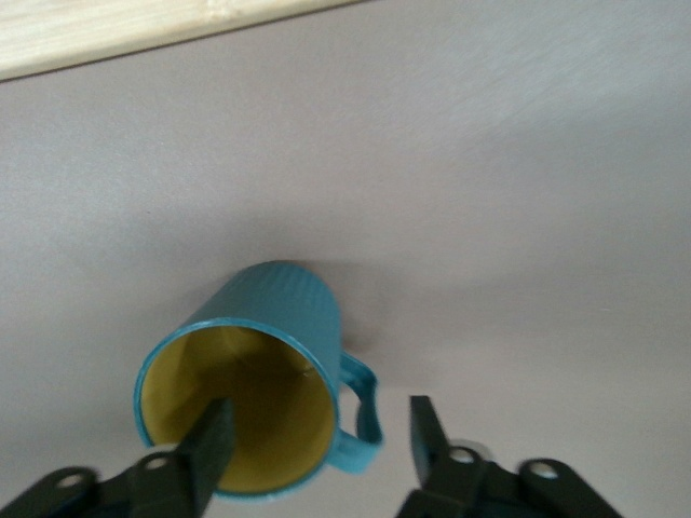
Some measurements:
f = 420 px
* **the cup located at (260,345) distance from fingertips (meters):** 0.09
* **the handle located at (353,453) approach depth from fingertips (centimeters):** 1
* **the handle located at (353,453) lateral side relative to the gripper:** right
